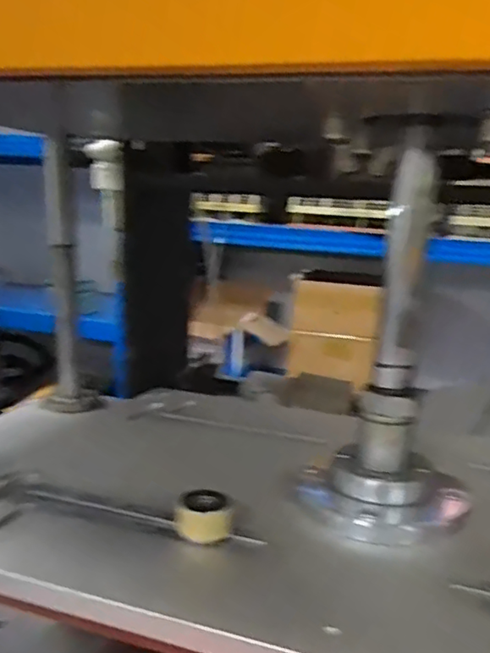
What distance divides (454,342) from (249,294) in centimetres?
78.8

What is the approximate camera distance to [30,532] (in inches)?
15.42

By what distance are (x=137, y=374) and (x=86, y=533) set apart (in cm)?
36.7

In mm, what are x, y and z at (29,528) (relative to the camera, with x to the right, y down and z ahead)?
(-148, 139, 396)

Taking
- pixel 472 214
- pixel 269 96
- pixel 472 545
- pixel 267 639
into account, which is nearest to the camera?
pixel 267 639

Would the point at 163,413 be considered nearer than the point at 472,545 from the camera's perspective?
No

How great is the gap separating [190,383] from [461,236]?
43.76 inches

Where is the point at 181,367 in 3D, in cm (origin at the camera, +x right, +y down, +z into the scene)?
(-8.7, 5.9, 82.2)

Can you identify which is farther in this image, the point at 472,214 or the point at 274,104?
the point at 472,214

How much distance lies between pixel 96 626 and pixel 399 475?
0.768ft

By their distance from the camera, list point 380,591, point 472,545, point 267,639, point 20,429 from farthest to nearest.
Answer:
point 20,429 > point 472,545 > point 380,591 > point 267,639

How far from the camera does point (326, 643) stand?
0.956 ft

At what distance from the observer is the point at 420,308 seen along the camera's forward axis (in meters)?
1.668

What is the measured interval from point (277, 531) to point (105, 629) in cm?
13.5

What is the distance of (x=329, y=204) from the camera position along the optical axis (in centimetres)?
175.6

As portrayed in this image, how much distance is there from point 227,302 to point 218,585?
5.907ft

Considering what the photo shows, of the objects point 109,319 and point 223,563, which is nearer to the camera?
point 223,563

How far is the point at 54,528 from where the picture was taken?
395 millimetres

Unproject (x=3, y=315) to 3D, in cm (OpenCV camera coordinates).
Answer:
(-90.2, -3.3, 227.2)

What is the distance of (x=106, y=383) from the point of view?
0.709 m

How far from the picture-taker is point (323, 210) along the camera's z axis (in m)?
1.810

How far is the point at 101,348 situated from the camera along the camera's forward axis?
0.692 metres

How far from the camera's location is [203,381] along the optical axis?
2.804 feet
